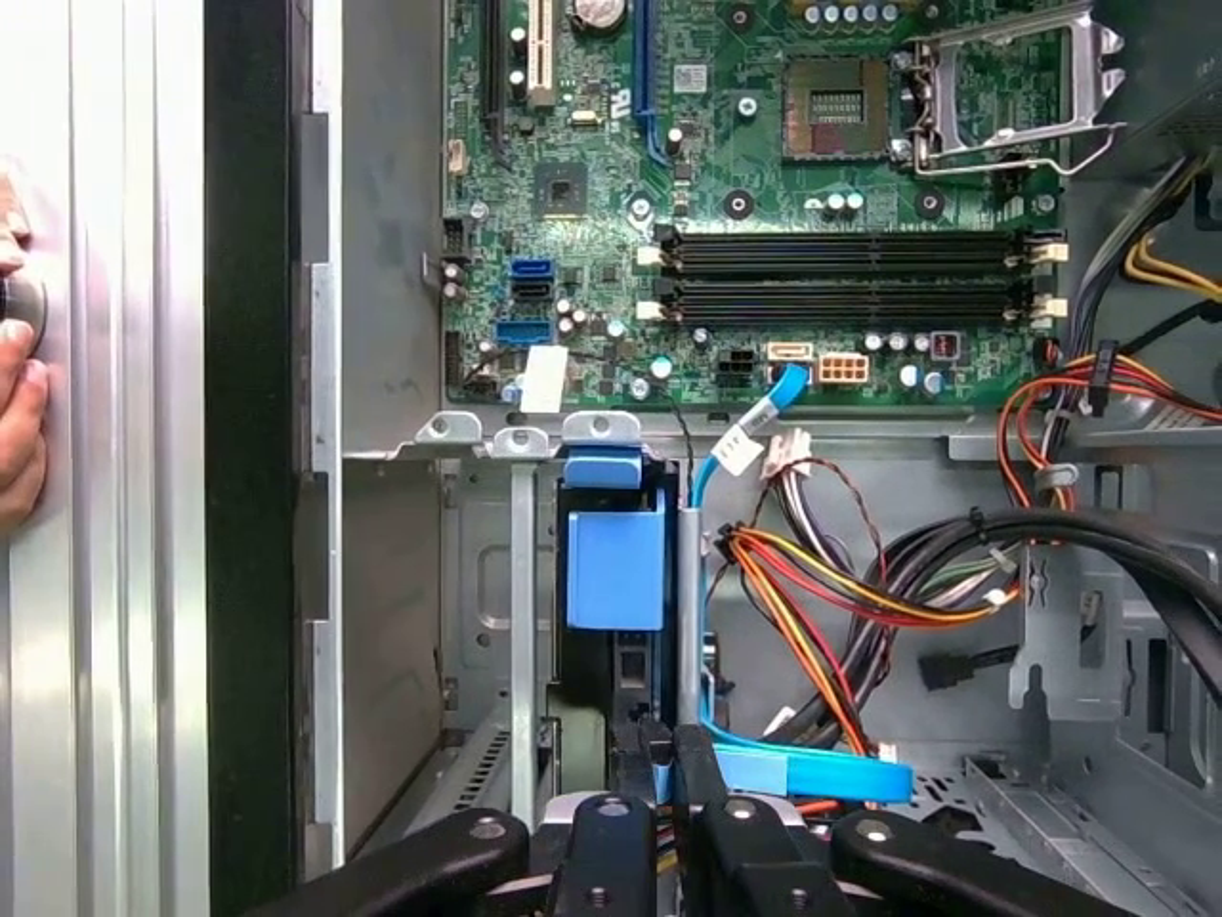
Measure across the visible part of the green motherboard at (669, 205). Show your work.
Physical size ≈ 24.3 cm
Edge pixels: (445, 205), (1058, 205)
Size in the image = 1058 - 445 = 613 px
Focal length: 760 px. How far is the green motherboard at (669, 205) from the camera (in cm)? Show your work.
Distance = focal length * physical size / size in the image = 760 * 24.3 / 613 = 30.1 cm
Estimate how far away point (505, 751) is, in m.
0.285
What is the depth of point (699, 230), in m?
0.303
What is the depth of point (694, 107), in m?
0.303
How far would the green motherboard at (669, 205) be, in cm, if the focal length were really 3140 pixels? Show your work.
Distance = focal length * physical size / size in the image = 3140 * 24.3 / 613 = 124.5 cm
